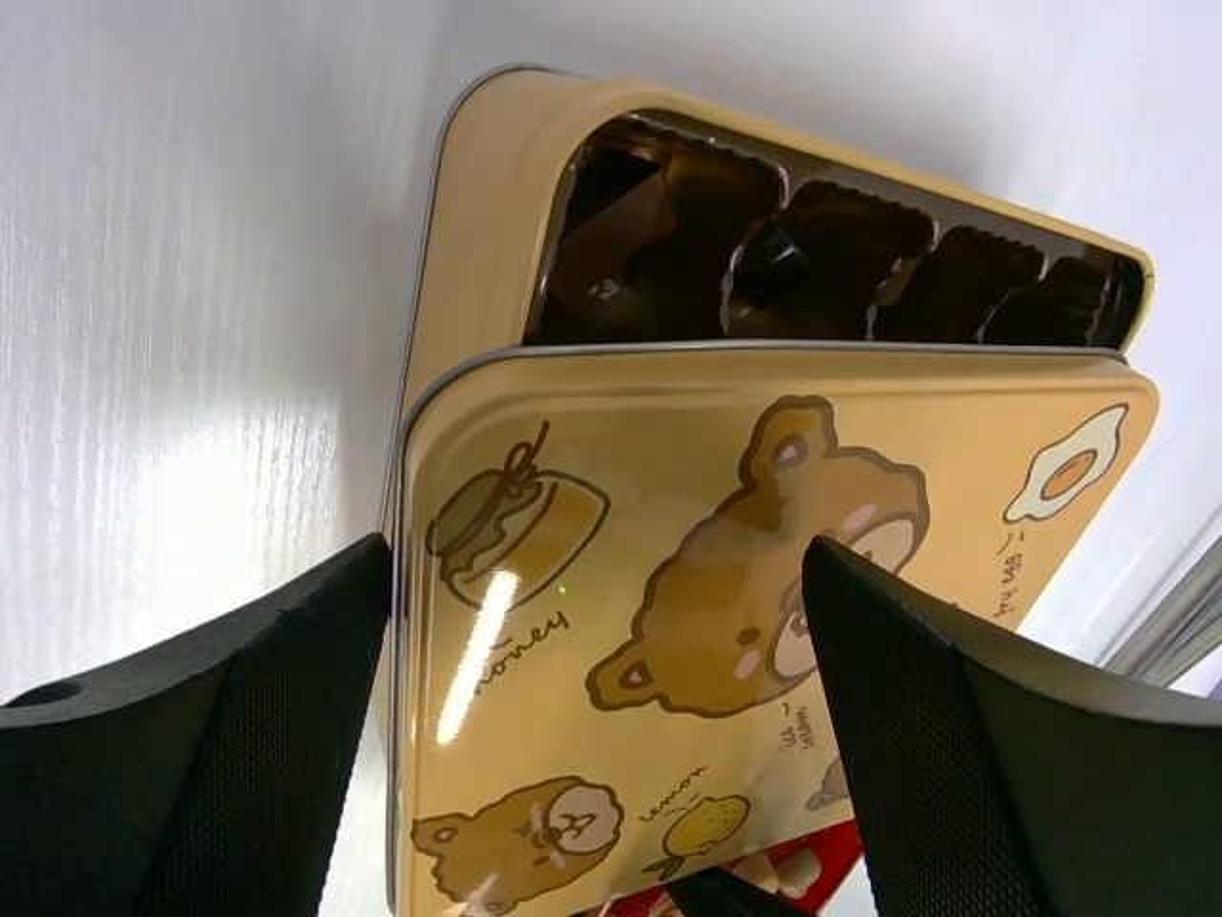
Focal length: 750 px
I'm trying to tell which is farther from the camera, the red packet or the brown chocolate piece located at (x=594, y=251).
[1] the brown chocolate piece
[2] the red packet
[2]
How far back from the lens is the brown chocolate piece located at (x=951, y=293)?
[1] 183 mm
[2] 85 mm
[1]
